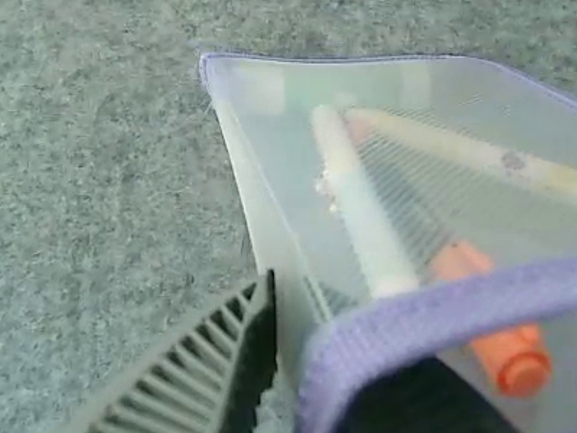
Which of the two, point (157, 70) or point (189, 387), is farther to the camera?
point (157, 70)

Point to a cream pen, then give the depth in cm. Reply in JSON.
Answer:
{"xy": [521, 172], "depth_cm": 21.9}

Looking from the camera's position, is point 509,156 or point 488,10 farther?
point 488,10

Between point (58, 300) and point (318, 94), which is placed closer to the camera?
point (318, 94)

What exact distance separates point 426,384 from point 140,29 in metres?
0.25

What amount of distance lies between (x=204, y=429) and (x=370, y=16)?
247 millimetres

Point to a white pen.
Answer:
[367, 221]

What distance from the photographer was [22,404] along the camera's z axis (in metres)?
0.27

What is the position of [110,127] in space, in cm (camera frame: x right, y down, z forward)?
(-7.8, -3.9, 29.2)

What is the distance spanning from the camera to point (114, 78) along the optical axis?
0.30m

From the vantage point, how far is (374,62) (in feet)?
0.95

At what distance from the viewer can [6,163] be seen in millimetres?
291

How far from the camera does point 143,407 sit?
0.306 ft

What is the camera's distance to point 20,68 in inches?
11.85

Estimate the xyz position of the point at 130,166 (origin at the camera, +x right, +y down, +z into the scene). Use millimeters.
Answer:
(-68, -22, 287)

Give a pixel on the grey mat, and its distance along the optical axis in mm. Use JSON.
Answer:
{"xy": [43, 55], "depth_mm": 302}

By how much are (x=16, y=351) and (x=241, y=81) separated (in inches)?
5.65

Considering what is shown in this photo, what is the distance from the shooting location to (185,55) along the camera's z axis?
0.978 feet

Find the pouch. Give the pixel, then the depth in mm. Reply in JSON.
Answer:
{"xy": [290, 126], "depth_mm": 230}

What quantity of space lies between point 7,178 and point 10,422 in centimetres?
10.0

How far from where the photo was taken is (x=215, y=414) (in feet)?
0.30
